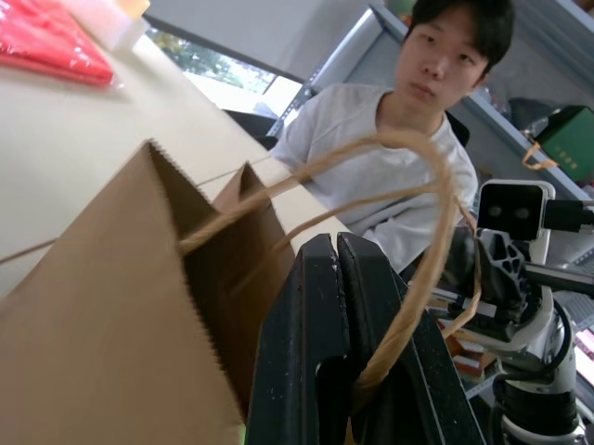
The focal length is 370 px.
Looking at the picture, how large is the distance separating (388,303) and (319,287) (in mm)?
12

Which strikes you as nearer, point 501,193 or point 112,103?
point 501,193

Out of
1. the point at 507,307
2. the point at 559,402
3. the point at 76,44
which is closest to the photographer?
the point at 507,307

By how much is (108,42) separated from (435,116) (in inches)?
23.54

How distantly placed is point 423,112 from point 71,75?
608 millimetres

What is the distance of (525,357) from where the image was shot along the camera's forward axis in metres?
0.287

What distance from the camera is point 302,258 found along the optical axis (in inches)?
2.95

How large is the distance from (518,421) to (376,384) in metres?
0.360

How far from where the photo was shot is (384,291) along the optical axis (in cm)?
6.6

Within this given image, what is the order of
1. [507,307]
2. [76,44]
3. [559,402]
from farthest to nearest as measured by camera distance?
[76,44]
[559,402]
[507,307]

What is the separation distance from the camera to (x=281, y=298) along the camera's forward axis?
0.069 meters

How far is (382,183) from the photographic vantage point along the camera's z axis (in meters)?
0.817

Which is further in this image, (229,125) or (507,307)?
(229,125)

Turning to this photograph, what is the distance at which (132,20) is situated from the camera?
0.504 metres

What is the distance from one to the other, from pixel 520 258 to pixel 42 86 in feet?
1.483

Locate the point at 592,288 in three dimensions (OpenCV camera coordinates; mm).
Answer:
(161, 36, 196)

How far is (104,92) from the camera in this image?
0.441 meters

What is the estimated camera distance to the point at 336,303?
6.3 cm

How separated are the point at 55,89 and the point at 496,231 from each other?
0.435 meters

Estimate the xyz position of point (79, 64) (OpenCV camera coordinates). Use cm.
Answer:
(-24.1, -17.7, 40.2)

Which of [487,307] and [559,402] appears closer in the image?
[487,307]

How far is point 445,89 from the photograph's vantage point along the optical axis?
0.673m

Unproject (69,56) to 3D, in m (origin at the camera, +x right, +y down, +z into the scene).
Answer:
(-0.248, -0.184, 0.396)
